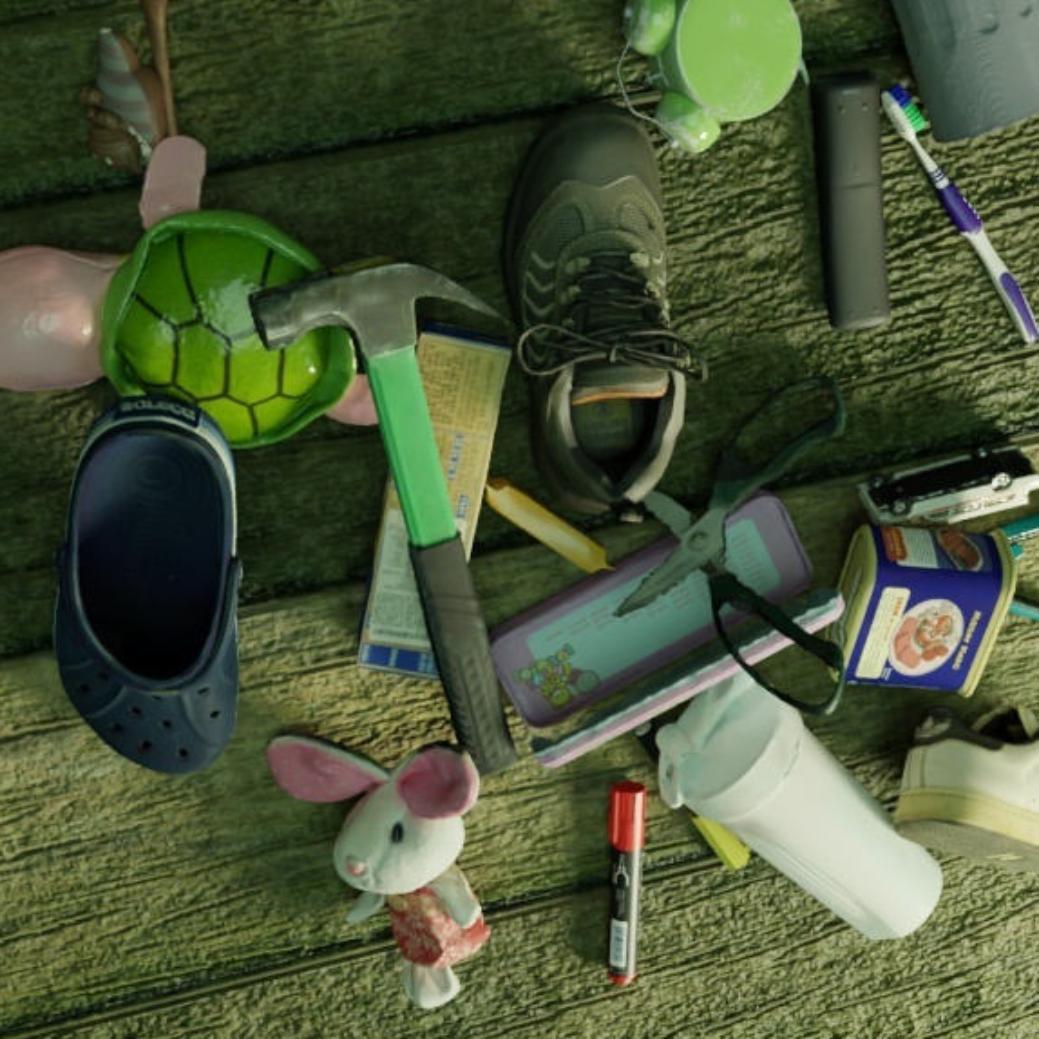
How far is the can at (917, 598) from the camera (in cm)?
106.1
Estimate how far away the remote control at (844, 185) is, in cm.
99.9
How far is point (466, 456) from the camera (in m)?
0.956
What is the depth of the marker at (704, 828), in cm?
111.1
